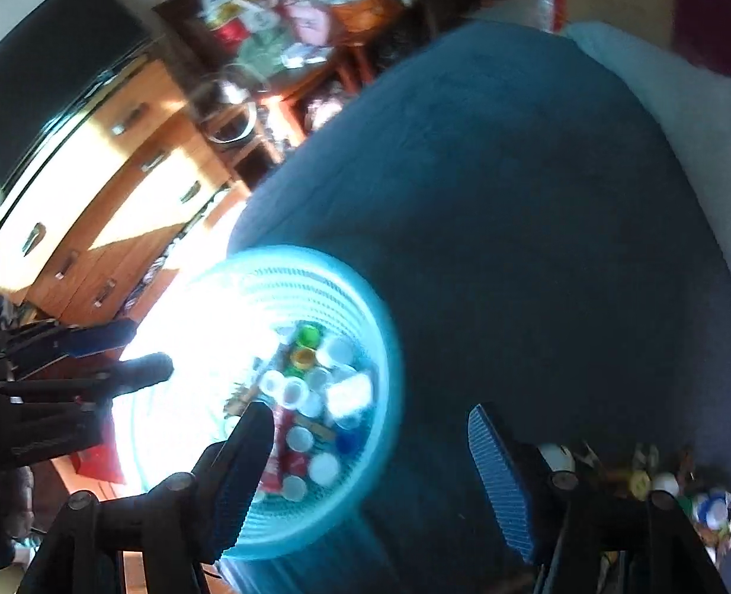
- Tell me how far into the scene the point at (184, 144) sits, measured from the camera.
(1) 1040 millimeters (2) 543 millimeters (3) 284 millimeters (4) 1990 millimeters
- 1
- distance from camera to the point at (609, 306)?
(1) 395 millimeters (2) 1861 millimeters (3) 1110 millimeters (4) 662 millimeters
- 1
- Please tell me whether the point at (424, 6) or the point at (615, 69) is farther from the camera.
(1) the point at (424, 6) (2) the point at (615, 69)
- 1
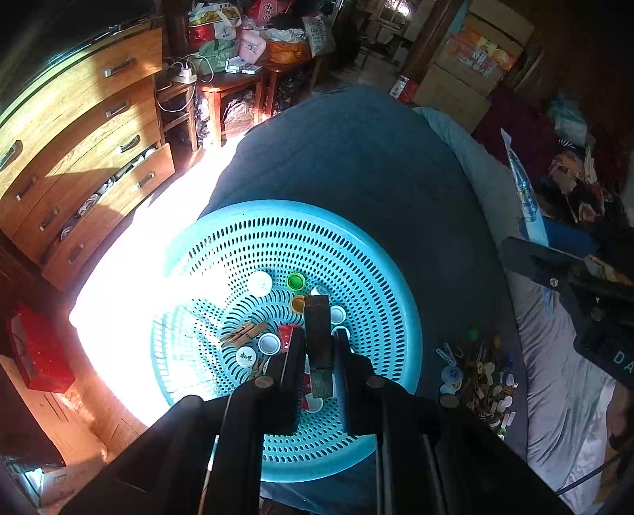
- Tell me how far into the scene the point at (235, 100) sits, measured from the camera.
(1) 485 millimeters (2) 1502 millimeters (3) 707 millimeters (4) 1031 millimeters
- 4
- distance from camera to the point at (264, 225)?
(1) 526 millimeters (2) 349 millimeters (3) 794 millimeters
- 2
- Please tell me whether the point at (272, 131) or the point at (441, 334) is farther from the camera.
(1) the point at (441, 334) (2) the point at (272, 131)
- 2
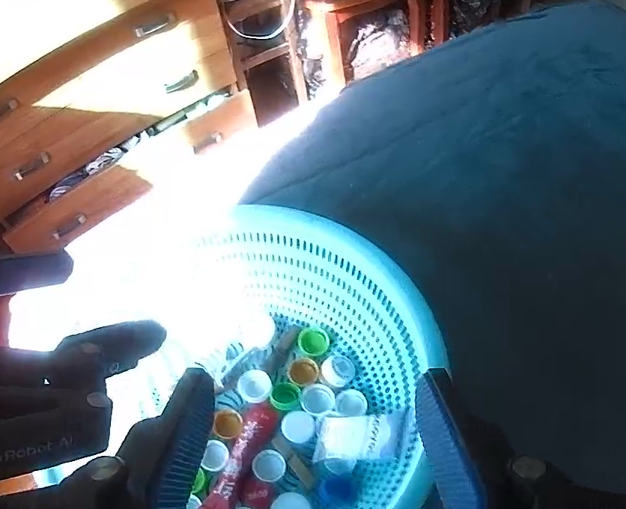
- Tell me how far into the scene the point at (344, 105) sits, measured from the camera.
(1) 698 millimeters (2) 1107 millimeters
- 1
- distance from camera to the point at (50, 14)?
(1) 215 millimeters (2) 759 millimeters (3) 404 millimeters (4) 1425 millimeters
- 2
- Please tell me whether the point at (127, 99) or the point at (607, 361) is farther from the camera.
(1) the point at (127, 99) (2) the point at (607, 361)
- 1
